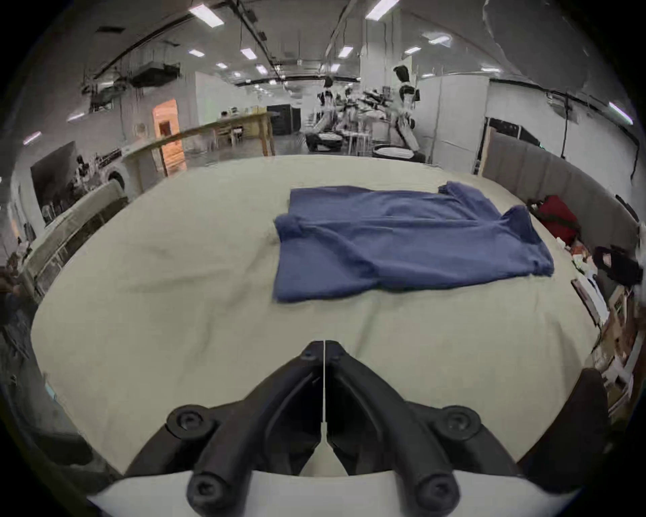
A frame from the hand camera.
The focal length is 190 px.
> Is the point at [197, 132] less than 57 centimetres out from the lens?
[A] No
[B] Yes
[A]
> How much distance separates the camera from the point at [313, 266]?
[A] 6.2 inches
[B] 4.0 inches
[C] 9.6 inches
[C]
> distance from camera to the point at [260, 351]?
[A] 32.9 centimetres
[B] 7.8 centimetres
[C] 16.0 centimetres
[C]
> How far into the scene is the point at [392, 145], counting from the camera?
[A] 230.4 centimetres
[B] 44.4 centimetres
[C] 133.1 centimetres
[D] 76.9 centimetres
[A]
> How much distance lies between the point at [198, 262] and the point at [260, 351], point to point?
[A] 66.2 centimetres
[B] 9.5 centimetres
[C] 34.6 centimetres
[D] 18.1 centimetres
[D]
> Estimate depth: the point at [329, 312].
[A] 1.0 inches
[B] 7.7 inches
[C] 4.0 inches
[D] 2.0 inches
[B]
